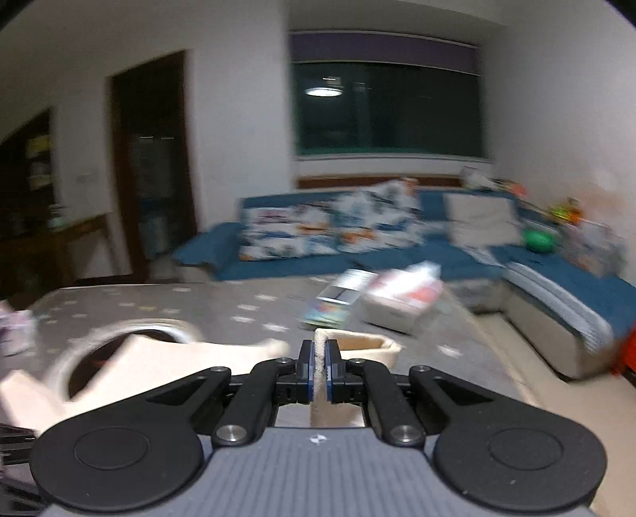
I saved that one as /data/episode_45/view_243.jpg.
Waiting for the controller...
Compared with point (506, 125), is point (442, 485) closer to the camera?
yes
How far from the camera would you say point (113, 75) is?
1.74 meters
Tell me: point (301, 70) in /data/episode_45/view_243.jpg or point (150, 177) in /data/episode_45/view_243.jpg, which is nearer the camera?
point (301, 70) in /data/episode_45/view_243.jpg
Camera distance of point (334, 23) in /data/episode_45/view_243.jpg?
2.08 meters
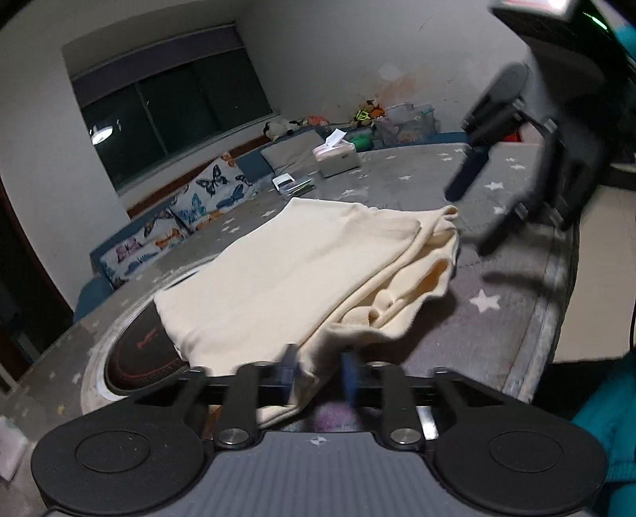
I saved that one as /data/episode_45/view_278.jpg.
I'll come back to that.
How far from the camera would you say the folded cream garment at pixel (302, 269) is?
0.27 meters
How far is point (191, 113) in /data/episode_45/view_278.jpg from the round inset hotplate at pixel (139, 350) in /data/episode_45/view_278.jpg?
3.18 meters
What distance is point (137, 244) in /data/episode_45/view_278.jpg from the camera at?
1.71 meters
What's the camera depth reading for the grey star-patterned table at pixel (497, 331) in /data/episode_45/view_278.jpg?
0.16 meters
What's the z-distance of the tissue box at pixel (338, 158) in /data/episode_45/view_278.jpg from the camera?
0.60 meters
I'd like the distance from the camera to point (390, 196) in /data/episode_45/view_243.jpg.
2.03 meters
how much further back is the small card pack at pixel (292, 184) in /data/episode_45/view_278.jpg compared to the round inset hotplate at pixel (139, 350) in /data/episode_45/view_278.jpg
0.29 meters
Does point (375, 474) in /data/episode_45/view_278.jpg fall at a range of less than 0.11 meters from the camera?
yes
